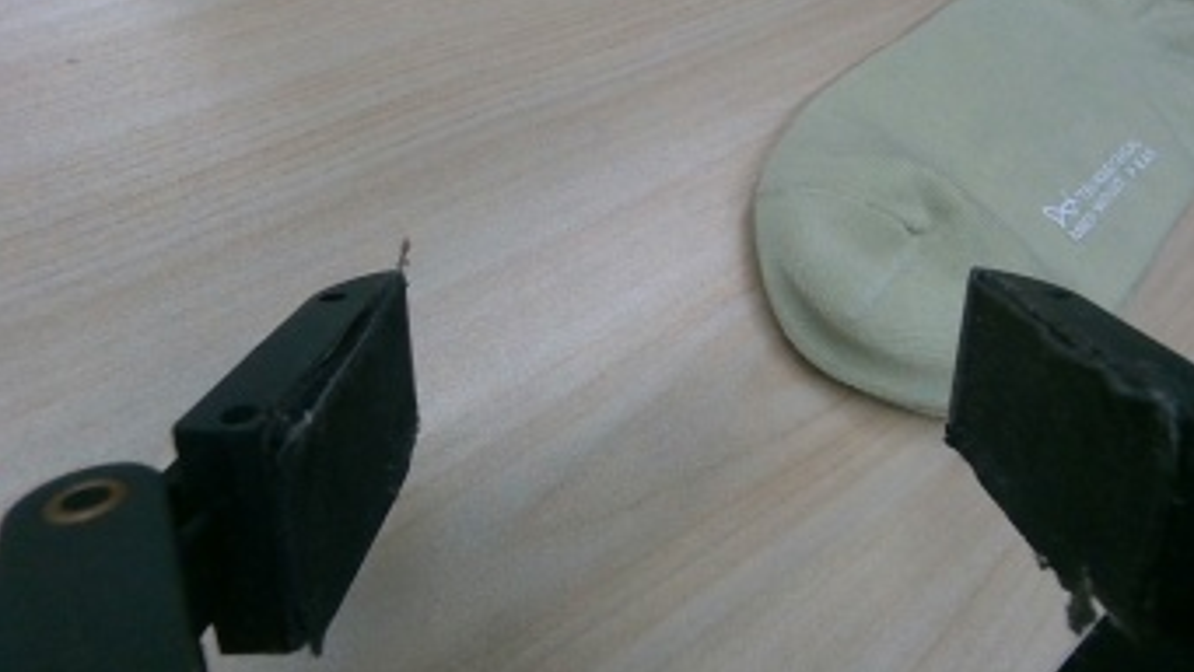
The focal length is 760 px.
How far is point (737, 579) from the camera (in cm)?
11.7
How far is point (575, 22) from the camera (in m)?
0.174
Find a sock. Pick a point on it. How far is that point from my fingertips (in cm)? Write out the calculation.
Where the fingertips would meet: pixel (695, 302), depth ≈ 11.2 cm
Sock: pixel (1010, 145), depth ≈ 18.5 cm
Ahead = object depth − fingertip depth = 18.5 − 11.2 = 7.3 cm
Right of the fingertips ≈ 8.4 cm
Down from the fingertips ≈ -3.4 cm
Straight-line distance = √(ahead² + right² + down²) = √(7.3² + 8.4² + (-3.4)²) = 11.6 cm
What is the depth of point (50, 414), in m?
0.109
